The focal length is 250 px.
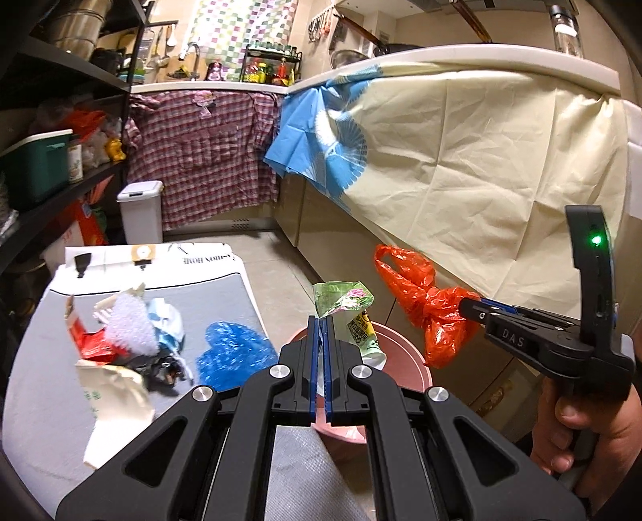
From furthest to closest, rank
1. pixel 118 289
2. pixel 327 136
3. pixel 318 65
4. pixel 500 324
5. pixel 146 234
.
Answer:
pixel 318 65 > pixel 146 234 > pixel 327 136 > pixel 118 289 > pixel 500 324

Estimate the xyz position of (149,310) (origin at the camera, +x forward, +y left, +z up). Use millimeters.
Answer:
(276, 236, -68)

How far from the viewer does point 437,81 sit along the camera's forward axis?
0.321m

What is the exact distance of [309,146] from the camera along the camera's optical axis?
2.586 feet

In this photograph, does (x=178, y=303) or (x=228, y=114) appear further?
(x=228, y=114)

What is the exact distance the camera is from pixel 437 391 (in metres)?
0.066

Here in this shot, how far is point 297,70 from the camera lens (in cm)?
133.1

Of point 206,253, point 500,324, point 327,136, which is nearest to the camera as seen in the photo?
point 500,324

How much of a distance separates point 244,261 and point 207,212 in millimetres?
347

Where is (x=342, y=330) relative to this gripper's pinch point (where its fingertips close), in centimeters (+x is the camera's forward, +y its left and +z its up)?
(1.3, -1.3, -0.7)

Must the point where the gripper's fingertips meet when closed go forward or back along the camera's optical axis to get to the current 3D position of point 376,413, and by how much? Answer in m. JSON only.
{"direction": "back", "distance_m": 0.071}

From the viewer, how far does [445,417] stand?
55 mm

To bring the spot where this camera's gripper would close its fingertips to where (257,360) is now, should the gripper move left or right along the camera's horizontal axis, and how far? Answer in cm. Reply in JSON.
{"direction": "left", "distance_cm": 6.8}

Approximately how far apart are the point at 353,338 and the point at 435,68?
1.659 ft

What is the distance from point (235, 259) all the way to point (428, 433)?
19.03 inches

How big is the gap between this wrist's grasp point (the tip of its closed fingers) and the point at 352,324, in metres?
0.024

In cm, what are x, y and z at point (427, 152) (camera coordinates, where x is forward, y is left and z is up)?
(39.0, -19.2, 19.7)

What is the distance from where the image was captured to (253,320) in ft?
1.140

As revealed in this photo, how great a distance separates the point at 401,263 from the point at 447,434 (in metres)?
0.222

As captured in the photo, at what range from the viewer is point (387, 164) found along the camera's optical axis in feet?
1.563

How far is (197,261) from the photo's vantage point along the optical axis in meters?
0.462

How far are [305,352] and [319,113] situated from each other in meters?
0.809

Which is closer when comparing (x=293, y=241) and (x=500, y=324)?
(x=500, y=324)

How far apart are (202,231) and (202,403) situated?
4.434 feet

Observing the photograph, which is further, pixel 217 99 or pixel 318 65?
pixel 318 65

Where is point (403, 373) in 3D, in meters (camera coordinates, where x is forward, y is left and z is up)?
(0.408, -0.153, -0.210)

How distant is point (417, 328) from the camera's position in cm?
49.9
